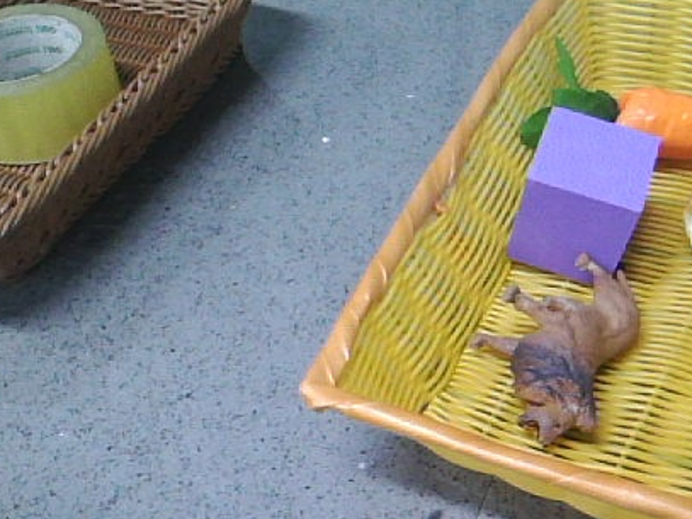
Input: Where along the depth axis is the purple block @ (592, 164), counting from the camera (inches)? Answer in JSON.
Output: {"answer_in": 17}
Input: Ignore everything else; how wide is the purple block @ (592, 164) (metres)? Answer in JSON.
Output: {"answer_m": 0.06}
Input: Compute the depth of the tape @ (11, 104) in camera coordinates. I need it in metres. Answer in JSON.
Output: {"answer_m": 0.50}
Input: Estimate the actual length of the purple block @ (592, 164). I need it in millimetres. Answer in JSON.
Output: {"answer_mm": 82}
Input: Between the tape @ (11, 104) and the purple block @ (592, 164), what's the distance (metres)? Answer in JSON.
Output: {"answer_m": 0.34}
